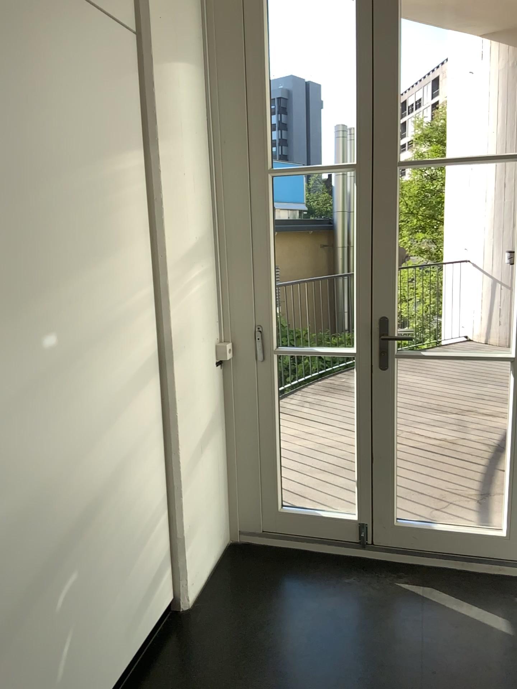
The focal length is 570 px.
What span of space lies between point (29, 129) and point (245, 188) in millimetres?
1204

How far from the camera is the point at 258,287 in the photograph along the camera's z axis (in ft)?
8.44

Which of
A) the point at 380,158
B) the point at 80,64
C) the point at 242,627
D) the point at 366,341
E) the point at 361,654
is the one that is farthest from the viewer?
the point at 366,341

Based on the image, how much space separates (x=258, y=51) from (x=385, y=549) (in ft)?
7.33

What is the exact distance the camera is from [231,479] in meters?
2.75

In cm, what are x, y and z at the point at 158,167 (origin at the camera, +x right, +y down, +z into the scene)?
(-35, -62, 202)

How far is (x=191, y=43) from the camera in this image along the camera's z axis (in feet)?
7.62

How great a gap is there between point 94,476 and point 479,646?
4.85ft

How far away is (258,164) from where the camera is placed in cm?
247

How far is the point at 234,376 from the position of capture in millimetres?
2637

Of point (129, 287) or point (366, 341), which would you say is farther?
point (366, 341)

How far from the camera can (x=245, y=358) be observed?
2635 millimetres

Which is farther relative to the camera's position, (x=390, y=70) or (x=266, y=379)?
(x=266, y=379)

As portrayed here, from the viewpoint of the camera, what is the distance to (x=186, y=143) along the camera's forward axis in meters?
2.26

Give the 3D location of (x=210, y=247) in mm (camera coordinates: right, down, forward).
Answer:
(-216, -415, 2510)

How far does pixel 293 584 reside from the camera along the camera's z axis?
246 cm

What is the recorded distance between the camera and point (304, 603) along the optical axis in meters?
2.32

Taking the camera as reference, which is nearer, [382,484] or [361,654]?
[361,654]

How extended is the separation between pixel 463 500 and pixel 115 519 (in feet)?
4.98

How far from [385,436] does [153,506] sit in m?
1.04

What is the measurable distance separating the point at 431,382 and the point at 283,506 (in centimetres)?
93

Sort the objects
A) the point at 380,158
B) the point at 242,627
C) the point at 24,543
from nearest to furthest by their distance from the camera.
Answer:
the point at 24,543 → the point at 242,627 → the point at 380,158

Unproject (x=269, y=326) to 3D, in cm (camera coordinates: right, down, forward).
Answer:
(4, -8, 262)
